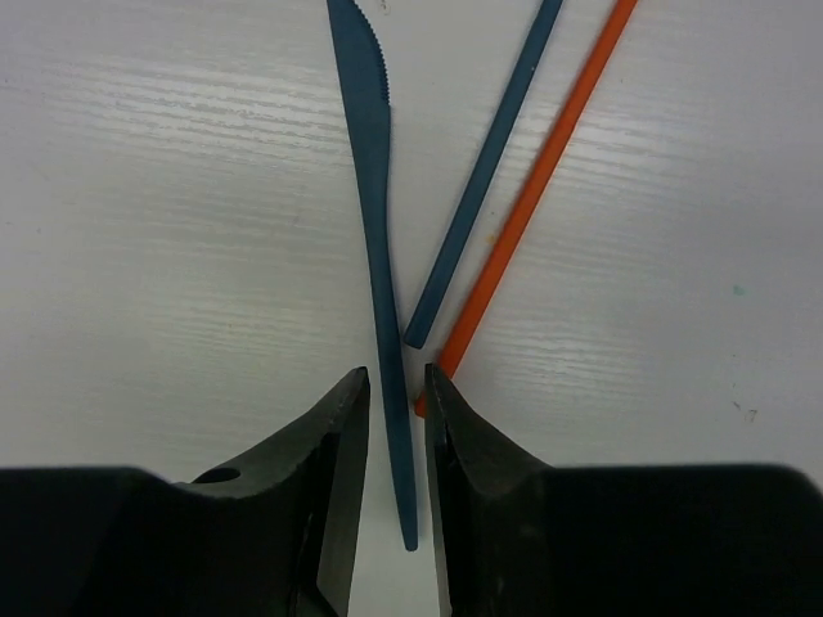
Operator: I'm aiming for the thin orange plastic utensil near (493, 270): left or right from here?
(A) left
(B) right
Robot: B
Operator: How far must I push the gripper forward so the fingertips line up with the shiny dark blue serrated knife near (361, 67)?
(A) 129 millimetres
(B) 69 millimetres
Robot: B
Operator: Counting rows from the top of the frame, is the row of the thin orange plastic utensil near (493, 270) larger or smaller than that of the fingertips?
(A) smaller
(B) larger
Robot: A
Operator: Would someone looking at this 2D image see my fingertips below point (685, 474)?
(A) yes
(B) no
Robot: B
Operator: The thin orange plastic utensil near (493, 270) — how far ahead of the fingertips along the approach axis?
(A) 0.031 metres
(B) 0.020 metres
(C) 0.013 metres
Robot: A
